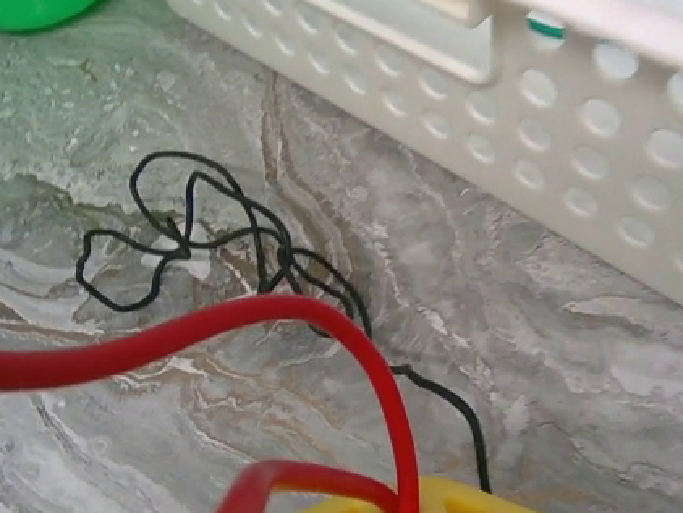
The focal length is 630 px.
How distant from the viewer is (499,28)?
123 mm

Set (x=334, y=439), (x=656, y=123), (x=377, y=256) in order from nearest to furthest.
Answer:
(x=656, y=123) < (x=334, y=439) < (x=377, y=256)

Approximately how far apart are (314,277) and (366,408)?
4.1 cm

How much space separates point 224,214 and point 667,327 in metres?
0.128

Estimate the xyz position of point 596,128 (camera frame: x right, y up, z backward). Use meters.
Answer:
(0.053, 0.027, -0.127)

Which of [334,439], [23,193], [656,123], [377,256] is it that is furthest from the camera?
[23,193]

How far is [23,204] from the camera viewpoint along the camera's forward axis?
0.206 metres

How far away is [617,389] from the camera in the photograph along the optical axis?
0.146m

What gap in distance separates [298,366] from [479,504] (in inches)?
3.44

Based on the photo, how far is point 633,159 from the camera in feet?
0.409

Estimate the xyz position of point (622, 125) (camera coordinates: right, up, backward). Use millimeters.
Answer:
(55, 26, -120)

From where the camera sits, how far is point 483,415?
14.8 centimetres

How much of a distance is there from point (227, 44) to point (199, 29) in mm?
16

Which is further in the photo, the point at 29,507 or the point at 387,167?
the point at 387,167

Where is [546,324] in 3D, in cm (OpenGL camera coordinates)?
(5.3, -1.7, -15.8)

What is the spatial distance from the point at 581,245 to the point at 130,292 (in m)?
0.125

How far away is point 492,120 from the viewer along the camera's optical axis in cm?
15.0

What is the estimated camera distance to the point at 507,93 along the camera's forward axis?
13.9cm

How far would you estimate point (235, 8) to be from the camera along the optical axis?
20.3cm

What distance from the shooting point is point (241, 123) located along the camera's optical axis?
21.3 cm

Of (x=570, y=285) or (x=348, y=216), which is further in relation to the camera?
(x=348, y=216)

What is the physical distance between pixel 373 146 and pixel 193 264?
66 millimetres

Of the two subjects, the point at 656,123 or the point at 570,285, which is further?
the point at 570,285
